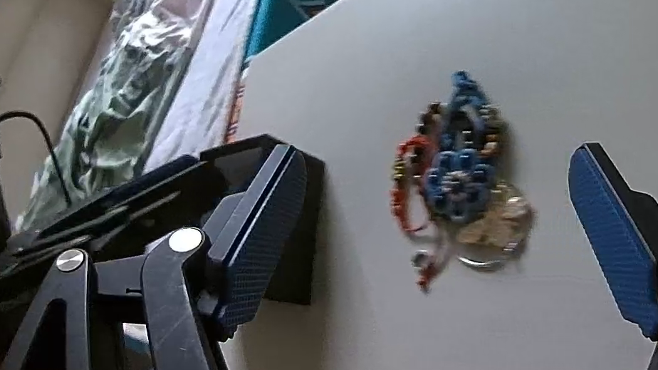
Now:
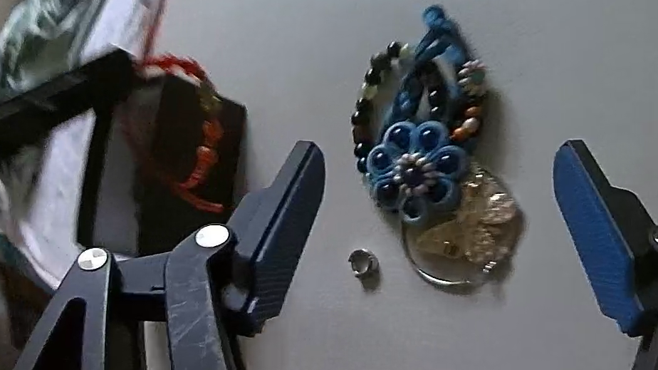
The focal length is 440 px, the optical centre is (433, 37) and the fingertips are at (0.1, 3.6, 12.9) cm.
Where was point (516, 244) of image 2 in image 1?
[529, 230]
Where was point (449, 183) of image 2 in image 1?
[483, 190]
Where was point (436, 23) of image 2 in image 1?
[461, 82]
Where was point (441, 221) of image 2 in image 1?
[475, 219]
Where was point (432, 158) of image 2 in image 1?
[470, 173]
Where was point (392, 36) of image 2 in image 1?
[434, 96]
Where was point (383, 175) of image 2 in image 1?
[436, 189]
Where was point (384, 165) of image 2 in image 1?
[436, 182]
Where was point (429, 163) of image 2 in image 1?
[468, 177]
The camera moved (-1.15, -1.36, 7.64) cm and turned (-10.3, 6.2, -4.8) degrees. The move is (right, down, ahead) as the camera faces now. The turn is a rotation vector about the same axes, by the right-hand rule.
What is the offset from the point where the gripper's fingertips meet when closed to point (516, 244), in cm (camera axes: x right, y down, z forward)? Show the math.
In image 1: (529, 230)
Lens distortion: large, but it has little effect on this depth
With the camera's turn undone = (529, 230) rotated by (10.3, -6.2, 4.8) degrees = (464, 144)
Parallax in y = 144 − 244 = -100 px
Pixels from centre = 144 − 37 = 107 px
Depth = (focal length × move down − pixels from centre × move ahead) ÷ parallax = (440 × (-1.36) − 107 × 7.64) ÷ (-100) = (-598.4 − 817.48) ÷ (-100) = -1415.88 ÷ (-100) = 14.2 cm
Right of the camera ≈ 2.9 cm
Down from the camera ≈ 7.3 cm
Offset = (right, down, depth) − fingertips = (2.9, 7.3, 14.2) − (0.1, 3.6, 12.9) = (2.8, 3.7, 1.3) cm
Between the fingers? no
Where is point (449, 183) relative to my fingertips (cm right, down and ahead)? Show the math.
In image 1: (483, 190)
Lens distortion: small
With the camera's turn undone = (483, 190) rotated by (10.3, -6.2, 4.8) degrees = (425, 107)
Parallax in y = 107 − 183 = -76 px
Pixels from centre = 107 − 37 = 70 px
Depth = (focal length × move down − pixels from centre × move ahead) ÷ parallax = (440 × (-1.36) − 70 × 7.64) ÷ (-76) = (-598.4 − 534.8) ÷ (-76) = -1133.2 ÷ (-76) = 14.9 cm
Right of the camera ≈ 0.6 cm
Down from the camera ≈ 5.1 cm
Offset = (right, down, depth) − fingertips = (0.6, 5.1, 14.9) − (0.1, 3.6, 12.9) = (0.5, 1.5, 2.0) cm
Between the fingers? no
